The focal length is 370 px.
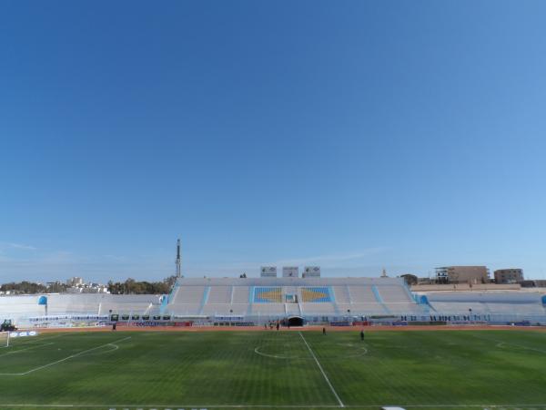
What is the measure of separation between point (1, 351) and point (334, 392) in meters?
39.2

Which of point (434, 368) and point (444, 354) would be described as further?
point (444, 354)

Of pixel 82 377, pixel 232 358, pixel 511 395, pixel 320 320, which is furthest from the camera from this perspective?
pixel 320 320

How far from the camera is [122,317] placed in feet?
241

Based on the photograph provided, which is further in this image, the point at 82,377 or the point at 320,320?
the point at 320,320

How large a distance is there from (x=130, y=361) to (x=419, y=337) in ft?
123

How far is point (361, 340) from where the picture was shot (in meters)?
47.5

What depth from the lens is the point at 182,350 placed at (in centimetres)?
4088

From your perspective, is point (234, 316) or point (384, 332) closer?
point (384, 332)

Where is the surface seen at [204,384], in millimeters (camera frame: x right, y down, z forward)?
(-4838, 12591, 25766)

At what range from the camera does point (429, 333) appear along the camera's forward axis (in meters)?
56.3

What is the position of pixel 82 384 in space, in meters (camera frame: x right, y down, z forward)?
(-13.65, 12.80, 26.20)

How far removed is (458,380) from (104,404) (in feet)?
78.6

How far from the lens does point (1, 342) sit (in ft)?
160

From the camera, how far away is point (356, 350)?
1569 inches

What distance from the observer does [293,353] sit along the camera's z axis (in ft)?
125

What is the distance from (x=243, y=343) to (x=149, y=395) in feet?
75.7

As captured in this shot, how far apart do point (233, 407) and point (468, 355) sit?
27052 mm

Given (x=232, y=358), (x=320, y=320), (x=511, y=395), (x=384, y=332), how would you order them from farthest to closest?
(x=320, y=320) > (x=384, y=332) > (x=232, y=358) > (x=511, y=395)

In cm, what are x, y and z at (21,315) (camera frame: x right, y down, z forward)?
(-5260, 2312, 7650)

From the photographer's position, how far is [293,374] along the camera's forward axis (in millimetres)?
28281

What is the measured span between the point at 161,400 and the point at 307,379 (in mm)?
10442

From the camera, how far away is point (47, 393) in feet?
79.3
